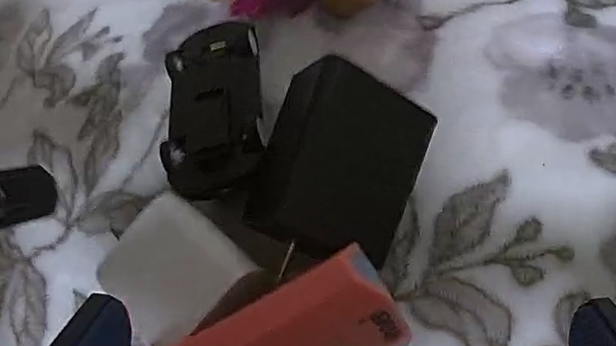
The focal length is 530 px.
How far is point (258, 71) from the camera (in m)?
0.183
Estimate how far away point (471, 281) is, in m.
0.155
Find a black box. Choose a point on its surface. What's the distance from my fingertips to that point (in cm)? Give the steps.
Where the fingertips would meet: pixel (349, 290), depth ≈ 12.9 cm
Black box: pixel (347, 145), depth ≈ 14.6 cm
Forward = object depth − fingertip depth = 14.6 − 12.9 = 1.7 cm
Right of the fingertips ≈ -0.1 cm
Down from the fingertips ≈ -3.6 cm
Total distance = √(forward² + right² + down²) = √(1.7² + (-0.1)² + (-3.6)²) = 4.0 cm
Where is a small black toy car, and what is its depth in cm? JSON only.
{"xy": [213, 148], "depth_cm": 16.4}
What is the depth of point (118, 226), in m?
0.188
